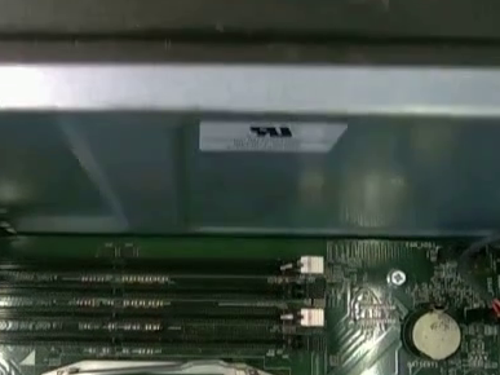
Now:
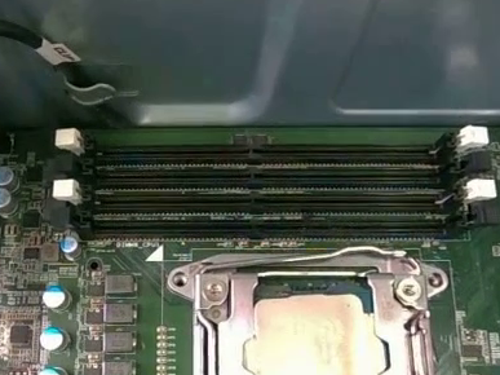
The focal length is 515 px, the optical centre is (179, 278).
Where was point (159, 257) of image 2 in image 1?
[31, 361]
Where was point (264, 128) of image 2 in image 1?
[132, 237]
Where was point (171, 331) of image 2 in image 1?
out of view
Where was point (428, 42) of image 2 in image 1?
[250, 205]
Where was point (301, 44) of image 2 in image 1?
[134, 204]
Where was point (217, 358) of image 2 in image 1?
out of view
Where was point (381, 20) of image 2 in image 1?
[197, 197]
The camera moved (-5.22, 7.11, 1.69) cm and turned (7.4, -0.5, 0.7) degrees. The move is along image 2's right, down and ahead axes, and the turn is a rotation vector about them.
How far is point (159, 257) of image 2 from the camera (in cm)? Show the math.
Match in image 1: (31, 361)
Lens distortion: small
Without the rotation = (31, 361) rotated by (-7.4, 0.5, -0.7) degrees = (33, 433)
Disparity in y = 433 - 257 = 176 px
Pixels from centre = 433 - 278 = 155 px
Depth = (focal length * move down - pixels from centre * move ahead) / disparity = (515 * 7.11 - 155 * 1.69) / 176 = (3661.65 - 261.95) / 176 = 3399.7 / 176 = 19.3 cm
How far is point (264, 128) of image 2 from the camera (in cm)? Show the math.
Match in image 1: (132, 237)
Lens distortion: small
Without the rotation = (132, 237) rotated by (-7.4, 0.5, -0.7) degrees = (137, 304)
Disparity in y = 304 - 128 = 176 px
Pixels from centre = 304 - 278 = 26 px
Depth = (focal length * move down - pixels from centre * move ahead) / disparity = (515 * 7.11 - 26 * 1.69) / 176 = (3661.65 - 43.94) / 176 = 3617.71 / 176 = 20.6 cm
